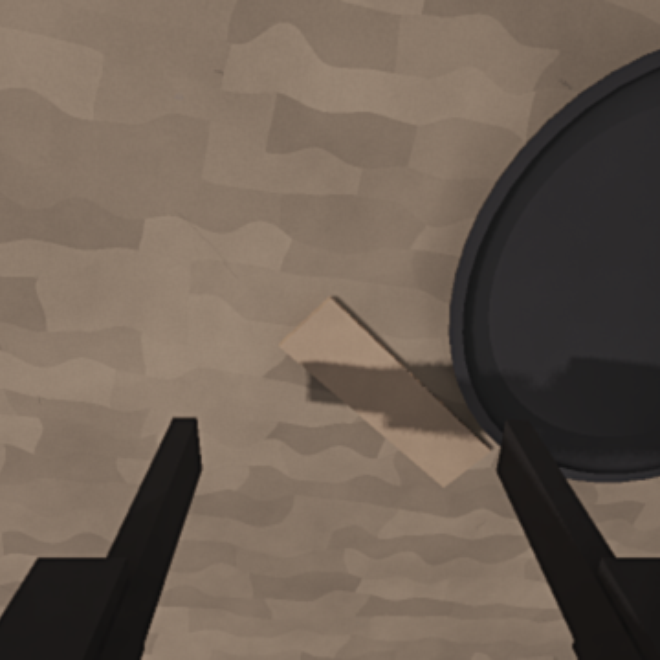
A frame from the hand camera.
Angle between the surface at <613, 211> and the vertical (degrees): 90
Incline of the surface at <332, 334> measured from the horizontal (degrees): 0
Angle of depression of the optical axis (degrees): 65
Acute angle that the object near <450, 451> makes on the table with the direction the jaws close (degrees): 45
